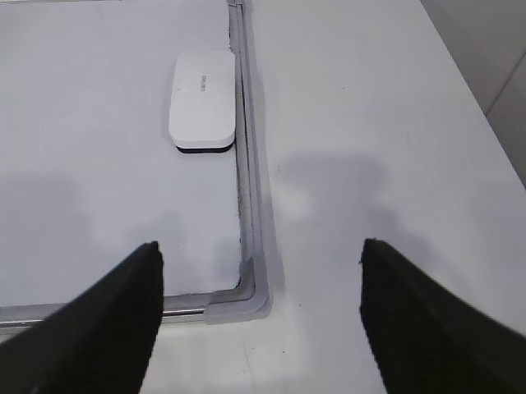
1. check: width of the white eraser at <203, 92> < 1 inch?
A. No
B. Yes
A.
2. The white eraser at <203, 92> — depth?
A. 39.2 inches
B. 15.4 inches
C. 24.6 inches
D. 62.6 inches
B.
